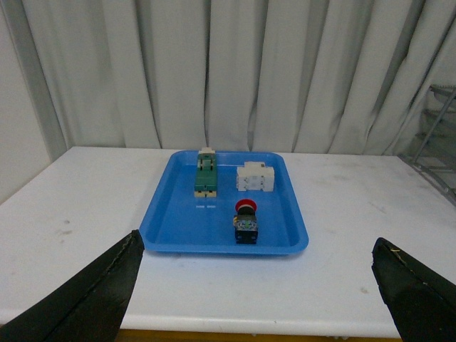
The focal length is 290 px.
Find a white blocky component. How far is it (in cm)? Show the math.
Location: (255, 176)
Edge pixels: (236, 176), (273, 176)
Span in the image = 273 − 236 = 37 px
Physical span ≈ 7.5 cm
Depth = focal length × physical span / span in the image = 290 × 7.5 / 37 = 58.8 cm
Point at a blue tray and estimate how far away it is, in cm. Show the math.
Location: (182, 222)
Edge pixels: (151, 200), (297, 204)
Span in the image = √((297 − 151)² + (204 − 200)²) = 146 px
Physical span ≈ 26.0 cm
Depth = focal length × physical span / span in the image = 290 × 26.0 / 146 = 51.6 cm
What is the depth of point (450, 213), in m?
0.552
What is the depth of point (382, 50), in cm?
58.9
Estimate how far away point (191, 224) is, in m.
0.503
